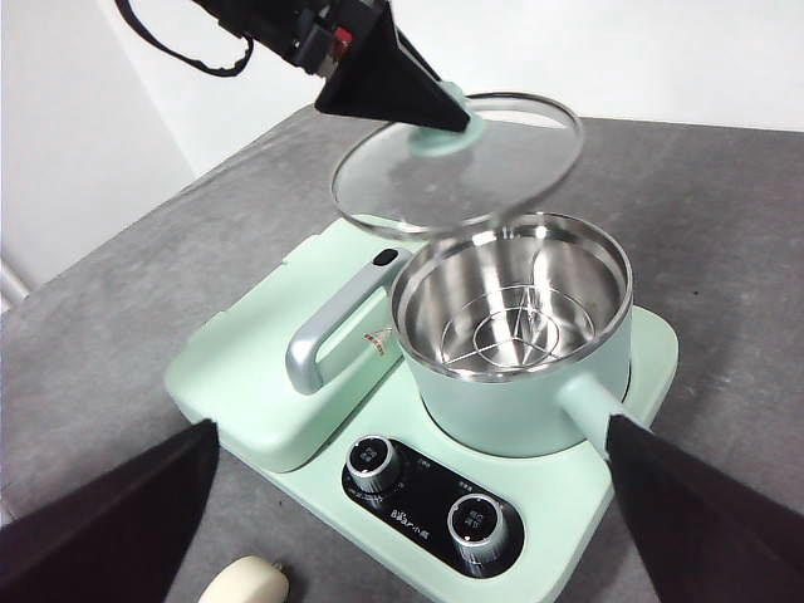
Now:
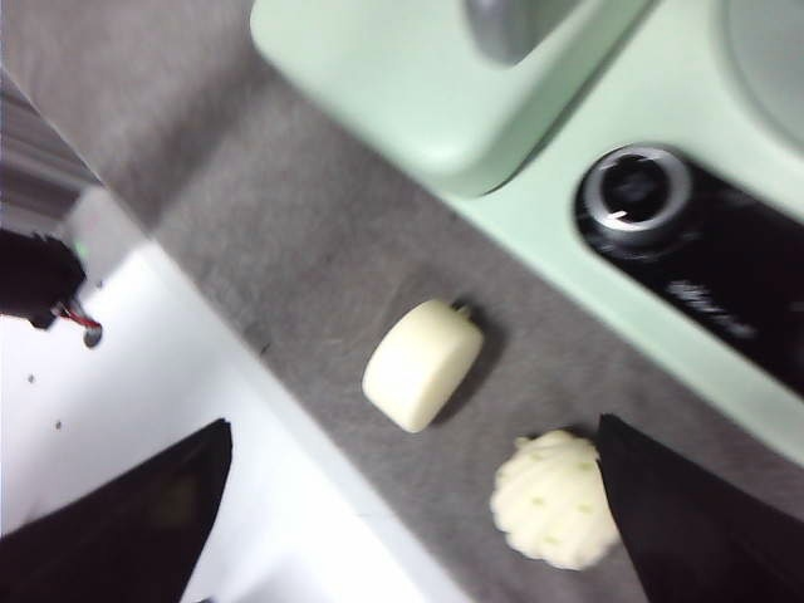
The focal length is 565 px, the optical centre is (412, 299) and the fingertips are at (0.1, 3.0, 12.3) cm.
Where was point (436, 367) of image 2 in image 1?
[246, 597]
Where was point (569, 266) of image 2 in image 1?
[338, 510]
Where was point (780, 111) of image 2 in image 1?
[438, 416]
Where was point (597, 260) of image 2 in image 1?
[354, 503]
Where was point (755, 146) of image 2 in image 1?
[432, 435]
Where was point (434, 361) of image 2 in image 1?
[245, 593]
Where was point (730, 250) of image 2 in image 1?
[419, 491]
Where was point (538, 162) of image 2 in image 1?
[325, 451]
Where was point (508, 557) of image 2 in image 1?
out of view
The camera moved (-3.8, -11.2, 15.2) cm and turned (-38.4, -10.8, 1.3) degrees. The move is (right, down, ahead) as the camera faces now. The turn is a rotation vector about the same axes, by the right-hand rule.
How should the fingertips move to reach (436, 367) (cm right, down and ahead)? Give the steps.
Match in image 1: (246, 597)
Lens distortion: small
Without the rotation = (246, 597) rotated by (38.4, 10.8, -1.3) degrees = (373, 192)
Parallax in y = 192 - 367 = -175 px
Pixels from centre = 192 - 299 = -107 px
Depth = (focal length * move down - pixels from centre * move ahead) / parallax = (565 * (-11.2) - (-107) * 15.2) / (-175) = (-6328 - (-1626.4)) / (-175) = -4701.6 / (-175) = 26.9 cm
Right of the camera = (x - centre x) * depth / focal length = (436 - 412) * 26.9 / 565 = 1.1 cm
Down from the camera = (y - centre y) * depth / focal length = (367 - 299) * 26.9 / 565 = 3.2 cm
From the fingertips = (right, down, depth) - fingertips = (1.1, 3.2, 26.9) - (0.1, 3.0, 12.3) = (1.0, 0.2, 14.6) cm
Between the fingers? no
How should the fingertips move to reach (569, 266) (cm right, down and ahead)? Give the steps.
Match in image 1: (338, 510)
Lens distortion: small
Without the rotation = (338, 510) rotated by (38.4, 10.8, -1.3) degrees = (450, 115)
Parallax in y = 115 - 266 = -151 px
Pixels from centre = 115 - 299 = -184 px
Depth = (focal length * move down - pixels from centre * move ahead) / parallax = (565 * (-11.2) - (-184) * 15.2) / (-151) = (-6328 - (-2796.8)) / (-151) = -3531.2 / (-151) = 23.4 cm
Right of the camera = (x - centre x) * depth / focal length = (569 - 412) * 23.4 / 565 = 6.5 cm
Down from the camera = (y - centre y) * depth / focal length = (266 - 299) * 23.4 / 565 = -1.4 cm
From the fingertips = (right, down, depth) - fingertips = (6.5, -1.4, 23.4) - (0.1, 3.0, 12.3) = (6.4, -4.4, 11.1) cm
Between the fingers? no
